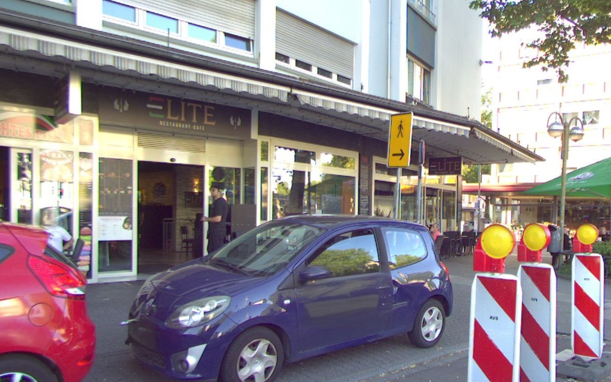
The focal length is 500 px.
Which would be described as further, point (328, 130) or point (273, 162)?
point (328, 130)

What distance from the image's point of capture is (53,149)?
8.85 m

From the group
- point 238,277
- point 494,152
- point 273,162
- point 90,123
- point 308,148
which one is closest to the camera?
point 238,277

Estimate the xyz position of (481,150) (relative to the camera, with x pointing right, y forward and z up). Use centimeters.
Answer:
(637, 1764, 142)

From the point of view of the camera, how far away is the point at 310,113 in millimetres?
11675

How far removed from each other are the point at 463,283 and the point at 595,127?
25.7 metres

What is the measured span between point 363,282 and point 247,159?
690 centimetres

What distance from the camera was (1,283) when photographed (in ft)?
11.1

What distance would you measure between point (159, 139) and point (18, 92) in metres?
2.61

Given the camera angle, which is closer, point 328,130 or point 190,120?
point 190,120

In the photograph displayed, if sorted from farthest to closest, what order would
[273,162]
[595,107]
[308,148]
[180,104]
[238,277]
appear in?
[595,107] → [308,148] → [273,162] → [180,104] → [238,277]

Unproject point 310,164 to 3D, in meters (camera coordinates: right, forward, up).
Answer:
(0.15, 12.19, 0.62)

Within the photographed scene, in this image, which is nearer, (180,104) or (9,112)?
(9,112)

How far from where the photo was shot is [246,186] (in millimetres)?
11623

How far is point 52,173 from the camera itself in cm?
886

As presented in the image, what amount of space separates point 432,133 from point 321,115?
12.9 feet

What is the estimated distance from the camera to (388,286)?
201 inches

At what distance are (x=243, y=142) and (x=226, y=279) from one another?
7.40m

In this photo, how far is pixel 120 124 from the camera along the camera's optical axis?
10.2 metres

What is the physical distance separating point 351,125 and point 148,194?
9622 mm

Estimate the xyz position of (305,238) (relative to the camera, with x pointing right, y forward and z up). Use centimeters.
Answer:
(1, 480, -44)

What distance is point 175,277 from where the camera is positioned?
472 cm

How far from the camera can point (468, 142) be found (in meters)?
15.7
